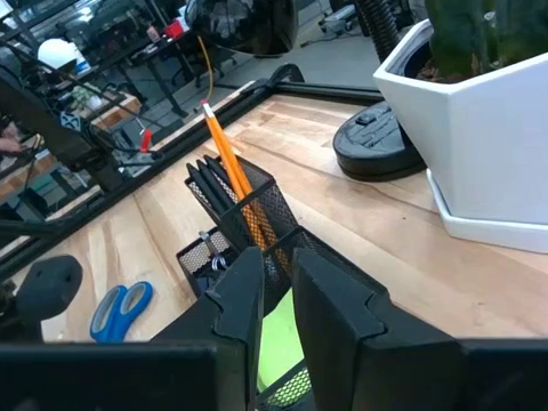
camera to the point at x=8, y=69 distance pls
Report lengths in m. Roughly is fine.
Approx. 0.49 m.
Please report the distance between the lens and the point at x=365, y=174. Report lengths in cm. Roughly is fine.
Approx. 40 cm.
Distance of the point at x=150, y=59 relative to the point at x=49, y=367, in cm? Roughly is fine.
Approx. 442 cm.
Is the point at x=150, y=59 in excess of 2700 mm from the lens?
Yes.
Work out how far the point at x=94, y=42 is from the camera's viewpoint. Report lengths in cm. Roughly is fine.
Approx. 369 cm.
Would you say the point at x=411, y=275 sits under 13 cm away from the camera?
No.
